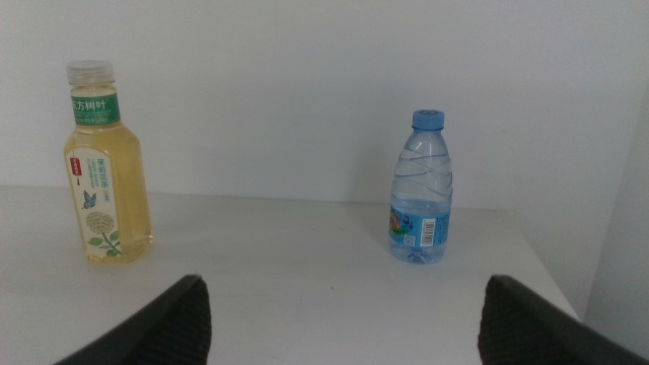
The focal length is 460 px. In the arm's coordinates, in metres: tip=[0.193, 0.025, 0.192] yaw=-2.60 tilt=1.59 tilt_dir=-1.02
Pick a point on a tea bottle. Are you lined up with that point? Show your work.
Tea bottle: pixel (101, 173)
Going straight down, the gripper lands: below the picture
Offset right in the picture: about -0.223 m
Offset up in the picture: about 0.321 m
Picture right, in the arm's axes = (cos(yaw), sin(yaw)) = (cos(-2.60), sin(-2.60)) = (-0.857, -0.516)
Picture up, in the arm's axes = (-sin(yaw), cos(yaw)) = (0.516, -0.857)
Move = offset right * picture right + offset up * picture up = -0.223 * (-0.857, -0.516) + 0.321 * (0.516, -0.857) = (0.357, -0.160) m
Target = tip + move = (0.193, 0.025) + (0.357, -0.160) = (0.550, -0.135) m
Distance to move = sqrt(0.357^2 + (-0.160)^2) = 0.391 m
Lined up (within 0.02 m)? 0.391 >= 0.02, so no
